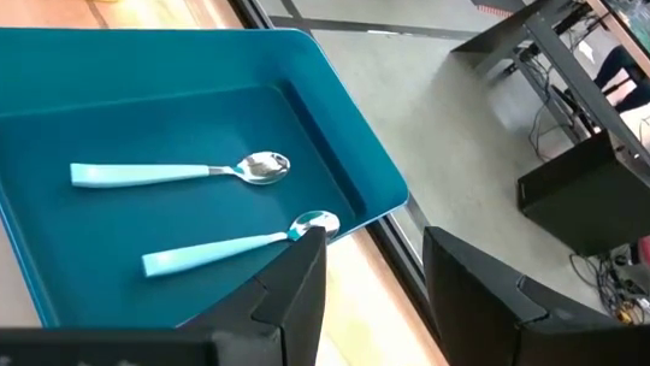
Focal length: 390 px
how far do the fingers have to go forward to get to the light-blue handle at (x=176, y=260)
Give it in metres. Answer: 0.121 m
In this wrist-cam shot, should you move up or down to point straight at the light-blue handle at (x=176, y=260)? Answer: Down
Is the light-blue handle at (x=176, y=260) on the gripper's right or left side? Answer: Left
